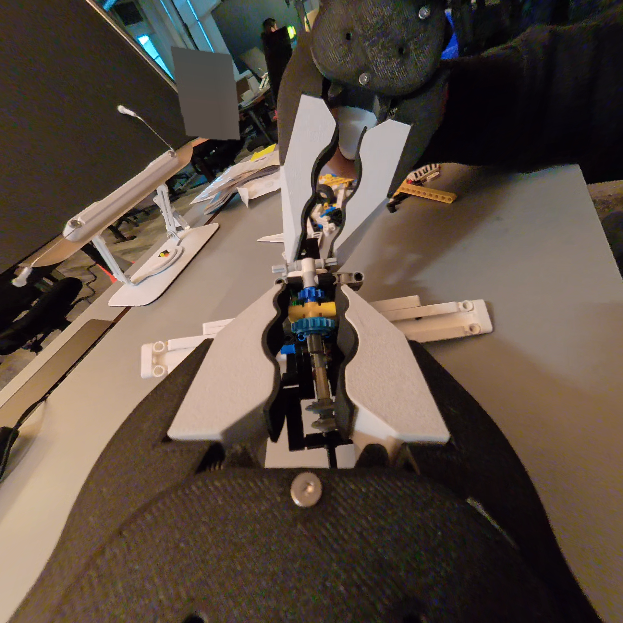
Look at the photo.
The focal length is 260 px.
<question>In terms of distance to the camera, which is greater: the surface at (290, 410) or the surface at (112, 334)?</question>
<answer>the surface at (112, 334)</answer>
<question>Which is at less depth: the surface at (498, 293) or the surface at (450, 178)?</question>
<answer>the surface at (498, 293)</answer>
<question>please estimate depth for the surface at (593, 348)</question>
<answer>approximately 14.8 cm</answer>
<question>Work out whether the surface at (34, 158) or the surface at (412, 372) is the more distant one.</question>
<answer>the surface at (34, 158)</answer>
